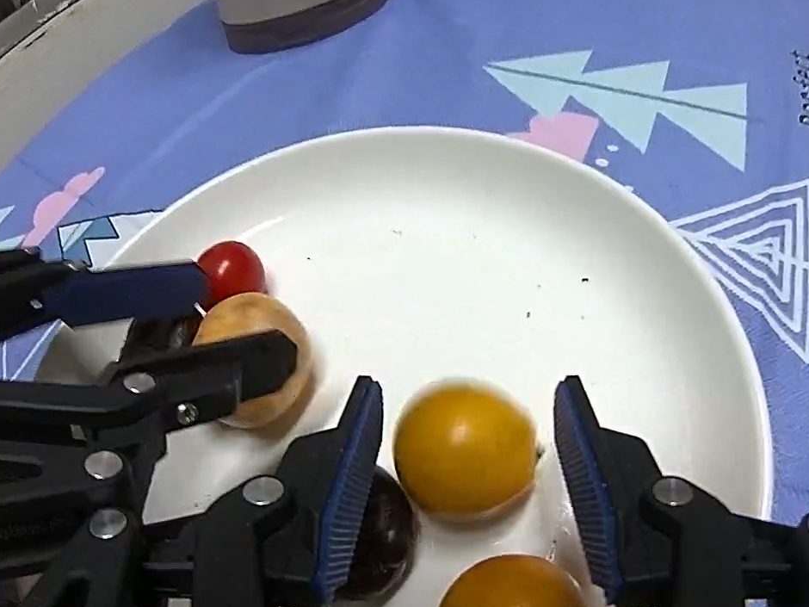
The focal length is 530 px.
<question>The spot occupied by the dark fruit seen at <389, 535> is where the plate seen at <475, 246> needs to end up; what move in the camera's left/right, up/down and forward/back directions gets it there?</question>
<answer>left 2.4 centimeters, down 7.7 centimeters, back 8.6 centimeters</answer>
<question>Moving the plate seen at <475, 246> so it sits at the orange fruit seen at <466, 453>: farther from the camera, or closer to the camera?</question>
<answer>closer</answer>
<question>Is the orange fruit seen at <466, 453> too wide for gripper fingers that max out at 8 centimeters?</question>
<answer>no</answer>
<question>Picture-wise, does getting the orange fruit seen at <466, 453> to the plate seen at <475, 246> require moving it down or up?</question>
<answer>up</answer>
